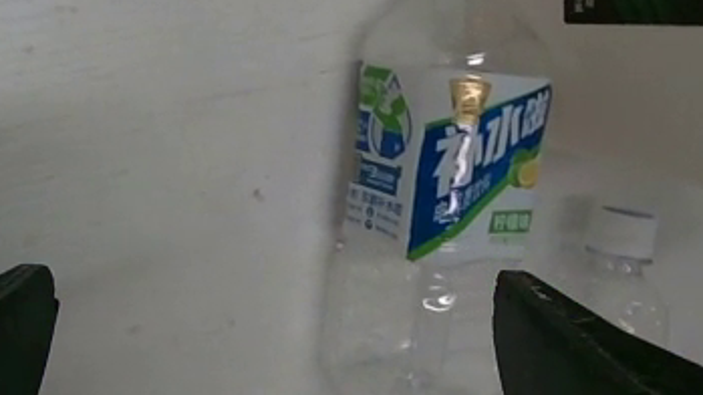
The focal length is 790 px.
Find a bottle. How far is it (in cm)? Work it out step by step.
Pixel: (454, 87)
Edge pixels: (355, 156), (534, 181)
Apparent size = sqrt((534 - 355)**2 + (181 - 156)**2) = 181 px
Real size ~ 7.0 cm
Distance = focal length * real size / apparent size = 790 * 7.0 / 181 = 30.6 cm
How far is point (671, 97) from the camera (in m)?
0.28
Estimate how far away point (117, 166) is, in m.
0.28
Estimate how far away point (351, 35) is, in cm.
32.2
